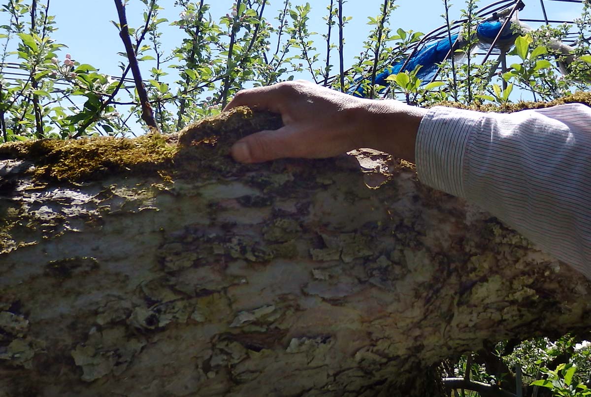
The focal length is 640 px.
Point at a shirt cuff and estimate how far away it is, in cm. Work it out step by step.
Location: (444, 148)
Endpoints: (437, 189), (451, 107)
Span in the image = sqrt((451 - 437)^2 + (189 - 107)^2) = 83 px
Real span ≈ 7.5 cm
Distance = focal length * real span / span in the image = 640 * 7.5 / 83 = 57.8 cm
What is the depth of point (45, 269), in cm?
53.7
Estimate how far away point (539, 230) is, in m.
0.556
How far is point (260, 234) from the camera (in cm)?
59.1
